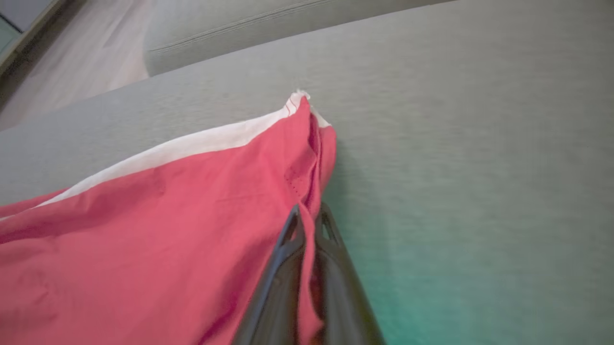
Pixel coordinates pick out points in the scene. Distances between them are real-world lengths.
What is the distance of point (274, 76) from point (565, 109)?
0.207 m

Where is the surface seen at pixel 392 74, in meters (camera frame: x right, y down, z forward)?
(0.061, -0.084, 0.168)

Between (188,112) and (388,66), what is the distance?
179mm

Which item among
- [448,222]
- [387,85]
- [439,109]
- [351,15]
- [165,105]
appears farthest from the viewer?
[351,15]

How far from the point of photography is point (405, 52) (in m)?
0.174

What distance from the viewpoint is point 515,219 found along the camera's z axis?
0.101 metres

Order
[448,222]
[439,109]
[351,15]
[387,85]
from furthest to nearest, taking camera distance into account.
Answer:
1. [351,15]
2. [387,85]
3. [439,109]
4. [448,222]

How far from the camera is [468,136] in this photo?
0.421ft

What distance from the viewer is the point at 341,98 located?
17.7 cm

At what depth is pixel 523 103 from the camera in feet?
0.434

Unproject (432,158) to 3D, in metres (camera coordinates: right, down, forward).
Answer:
(0.067, -0.018, 0.127)

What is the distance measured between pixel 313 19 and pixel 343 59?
22.3 centimetres

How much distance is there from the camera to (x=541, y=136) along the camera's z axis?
0.408ft

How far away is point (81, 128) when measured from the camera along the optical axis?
0.266m

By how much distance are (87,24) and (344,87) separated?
8.255 feet

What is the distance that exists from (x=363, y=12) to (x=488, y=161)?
32.6 centimetres

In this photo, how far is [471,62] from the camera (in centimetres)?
15.0

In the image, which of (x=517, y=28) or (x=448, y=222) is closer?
(x=448, y=222)

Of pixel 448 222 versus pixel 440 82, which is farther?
pixel 440 82

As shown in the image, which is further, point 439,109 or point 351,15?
point 351,15

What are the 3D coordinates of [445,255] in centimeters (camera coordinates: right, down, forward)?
(6.1, 2.8, 10.3)

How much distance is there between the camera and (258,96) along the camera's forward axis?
0.201 meters

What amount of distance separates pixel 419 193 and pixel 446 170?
20 mm
